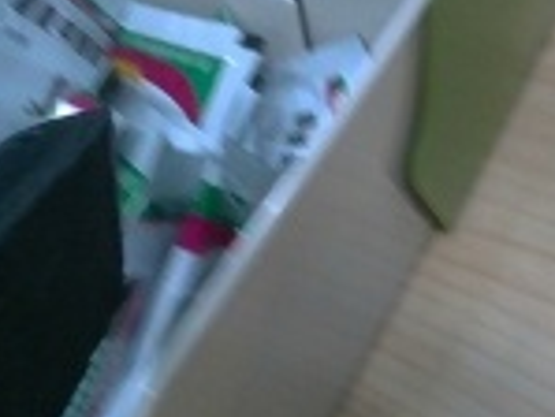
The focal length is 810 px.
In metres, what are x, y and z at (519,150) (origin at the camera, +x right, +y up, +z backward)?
(0.086, 0.020, -0.282)

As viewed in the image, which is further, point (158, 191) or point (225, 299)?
point (158, 191)

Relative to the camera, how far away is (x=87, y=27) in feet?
0.84

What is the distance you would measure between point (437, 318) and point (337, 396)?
1.59 inches

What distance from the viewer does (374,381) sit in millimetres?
243

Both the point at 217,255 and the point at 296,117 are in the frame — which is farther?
the point at 296,117

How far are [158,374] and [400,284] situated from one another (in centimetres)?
13.6

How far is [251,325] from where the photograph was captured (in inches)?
5.95

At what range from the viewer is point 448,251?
0.26 metres

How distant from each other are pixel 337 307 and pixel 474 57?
0.248 ft

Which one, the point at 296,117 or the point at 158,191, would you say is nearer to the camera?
the point at 158,191

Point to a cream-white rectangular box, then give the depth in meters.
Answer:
[303, 292], 0.172 meters

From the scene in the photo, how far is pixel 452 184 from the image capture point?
0.24 meters

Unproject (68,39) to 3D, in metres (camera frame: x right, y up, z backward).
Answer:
(-0.063, 0.052, -0.249)

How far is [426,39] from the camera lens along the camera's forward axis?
173mm

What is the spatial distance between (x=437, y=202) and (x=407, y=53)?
7.1 cm

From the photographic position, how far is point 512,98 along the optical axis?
0.28 meters

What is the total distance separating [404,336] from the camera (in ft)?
0.82
